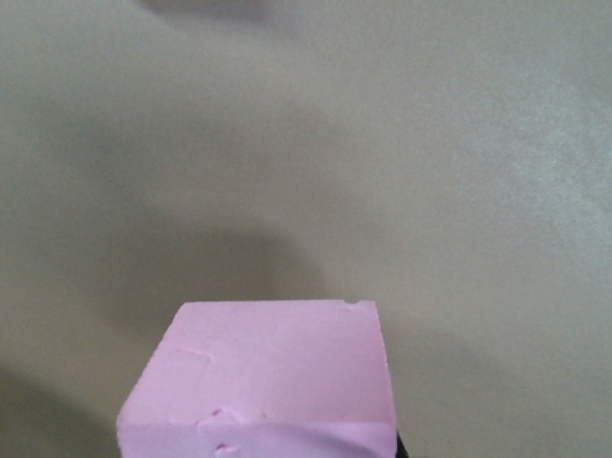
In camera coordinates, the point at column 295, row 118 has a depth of 22.8 cm.
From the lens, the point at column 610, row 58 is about 20.5 cm away.
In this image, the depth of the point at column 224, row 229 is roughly 24.3 cm.
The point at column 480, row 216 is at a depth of 22.4 cm.
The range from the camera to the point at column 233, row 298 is 24.9 cm.
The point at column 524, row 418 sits 23.8 cm from the camera.
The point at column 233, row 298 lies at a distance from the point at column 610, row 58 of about 20.1 cm.
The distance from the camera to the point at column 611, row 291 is 22.2 cm.
